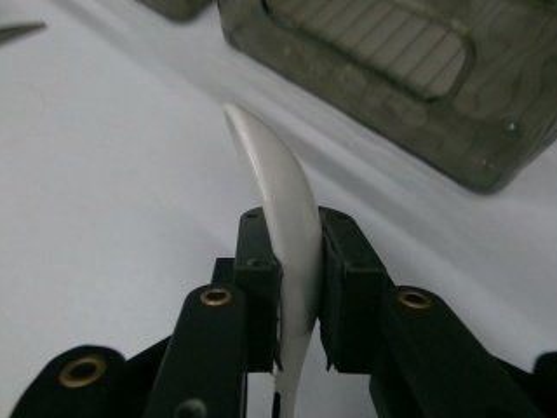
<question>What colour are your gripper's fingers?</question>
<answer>Your gripper's fingers are black.</answer>
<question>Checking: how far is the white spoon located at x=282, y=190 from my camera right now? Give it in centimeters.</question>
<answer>About 9.1 cm.</answer>
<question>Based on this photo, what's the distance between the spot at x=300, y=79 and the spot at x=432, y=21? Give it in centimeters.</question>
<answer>About 7.1 cm.</answer>
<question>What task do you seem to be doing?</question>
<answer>Picking up or moving a spoon</answer>
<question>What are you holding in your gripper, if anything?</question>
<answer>I'm holding a white spoon between my gripper's fingers.</answer>
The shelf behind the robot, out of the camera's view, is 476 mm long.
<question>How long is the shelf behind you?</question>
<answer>The shelf behind me is 476 mm long.</answer>
